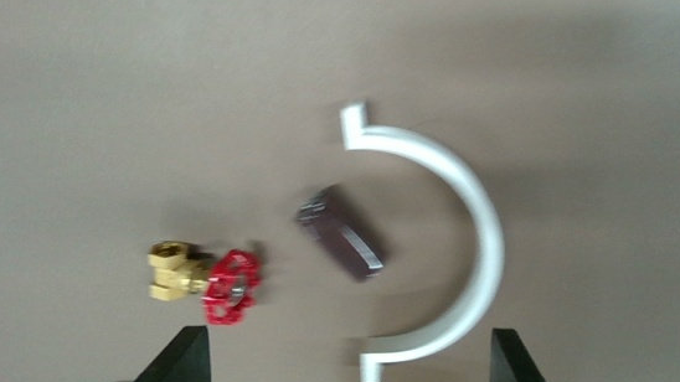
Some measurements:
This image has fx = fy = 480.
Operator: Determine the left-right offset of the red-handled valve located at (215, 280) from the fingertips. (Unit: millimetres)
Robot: 94 left
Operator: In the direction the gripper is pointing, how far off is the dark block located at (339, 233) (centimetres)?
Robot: 14.3
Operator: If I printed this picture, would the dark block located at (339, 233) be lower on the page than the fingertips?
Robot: no
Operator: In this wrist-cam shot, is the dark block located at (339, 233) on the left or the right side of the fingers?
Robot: left
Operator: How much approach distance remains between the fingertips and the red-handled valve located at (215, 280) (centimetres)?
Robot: 13.7
